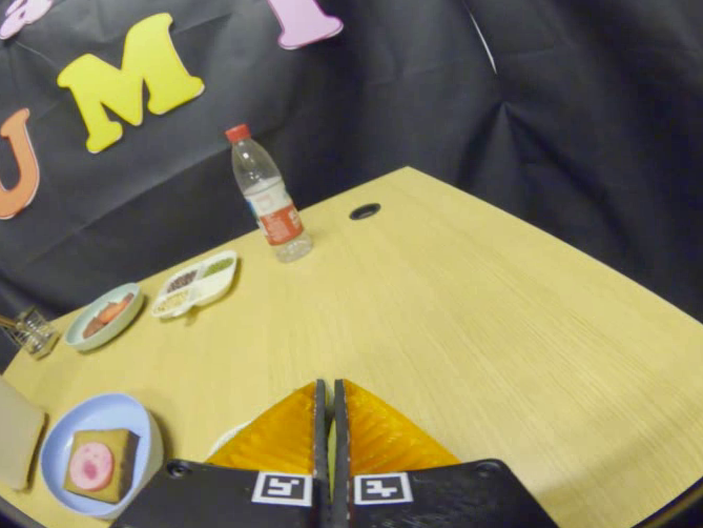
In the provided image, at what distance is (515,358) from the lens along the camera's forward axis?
22.2 cm

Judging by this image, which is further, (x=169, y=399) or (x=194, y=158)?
(x=194, y=158)

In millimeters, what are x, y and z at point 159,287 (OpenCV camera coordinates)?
(-395, 65, 618)

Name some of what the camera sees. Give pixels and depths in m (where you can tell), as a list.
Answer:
- small clear glass (34, 331)
- clear plastic water bottle (268, 195)
- small greenish bowl (106, 317)
- pale wooden table (460, 343): 0.259 m
- white divided dish (195, 282): 0.537 m

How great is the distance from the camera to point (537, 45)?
482 millimetres

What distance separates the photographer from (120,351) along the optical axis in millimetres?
436

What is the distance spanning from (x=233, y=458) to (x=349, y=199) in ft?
2.088

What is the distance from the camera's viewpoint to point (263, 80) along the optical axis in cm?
66.1

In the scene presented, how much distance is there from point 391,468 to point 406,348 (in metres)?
0.197

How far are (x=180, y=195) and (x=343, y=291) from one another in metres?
0.584

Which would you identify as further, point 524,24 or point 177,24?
point 177,24

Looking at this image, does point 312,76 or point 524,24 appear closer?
point 524,24

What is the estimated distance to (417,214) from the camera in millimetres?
502

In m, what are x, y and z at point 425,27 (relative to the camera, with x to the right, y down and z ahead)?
(0.191, -0.666, 0.628)

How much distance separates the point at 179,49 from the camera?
1.889ft

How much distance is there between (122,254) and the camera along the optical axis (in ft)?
2.477

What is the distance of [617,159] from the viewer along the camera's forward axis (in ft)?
1.598

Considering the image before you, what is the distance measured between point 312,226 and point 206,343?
31.7 cm
